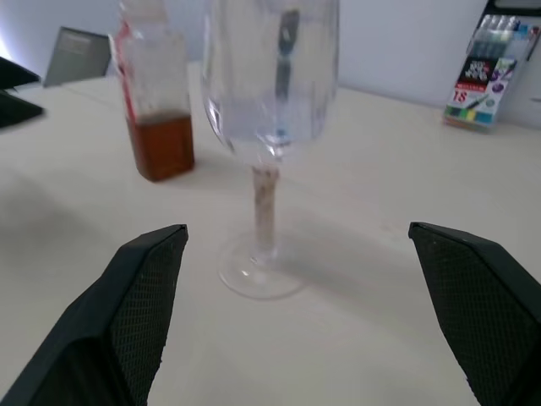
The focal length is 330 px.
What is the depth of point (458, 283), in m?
0.08
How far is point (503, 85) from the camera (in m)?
0.47
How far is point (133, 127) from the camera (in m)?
0.31
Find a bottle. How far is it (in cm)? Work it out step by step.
Position in the image: (150, 59)
Edge pixels: (124, 92), (187, 84)
Size in pixels = √((187 − 124)² + (92 − 84)²) = 64 px
Physical size ≈ 5.8 cm
Depth = focal length × physical size / size in pixels = 330 × 5.8 / 64 = 29.9 cm
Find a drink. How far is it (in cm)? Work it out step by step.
Position in the image: (162, 139)
Edge pixels: (133, 152), (192, 140)
Size in pixels = √((192 − 133)² + (152 − 140)²) = 60 px
Physical size ≈ 5.9 cm
Depth = focal length × physical size / size in pixels = 330 × 5.9 / 60 = 32.5 cm
